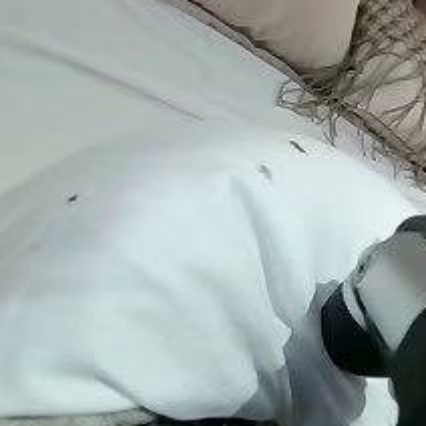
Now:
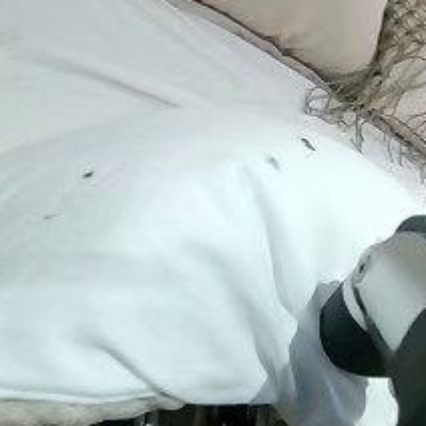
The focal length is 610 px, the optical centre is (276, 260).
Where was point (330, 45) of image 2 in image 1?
[304, 38]
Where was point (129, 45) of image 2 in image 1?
[97, 31]
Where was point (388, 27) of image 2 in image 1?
[362, 22]
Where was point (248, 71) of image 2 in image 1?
[220, 62]
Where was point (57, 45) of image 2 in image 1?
[22, 28]
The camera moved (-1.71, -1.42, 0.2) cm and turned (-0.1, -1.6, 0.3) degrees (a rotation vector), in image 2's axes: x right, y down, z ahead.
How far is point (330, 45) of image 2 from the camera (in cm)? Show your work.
Match in image 1: (304, 38)
Lens distortion: small
Without the rotation = (304, 38) rotated by (0.1, 1.6, -0.3) degrees = (320, 36)
Shift in x = 320 - 330 = -10 px
Pixels from centre = 320 - 276 = 44 px
Depth = (focal length * move right - pixels from centre * move ahead) / shift = (610 * (-1.71) - 44 * 0.2) / (-10) = (-1043.1 - 8.8) / (-10) = -1051.9 / (-10) = 105.2 cm
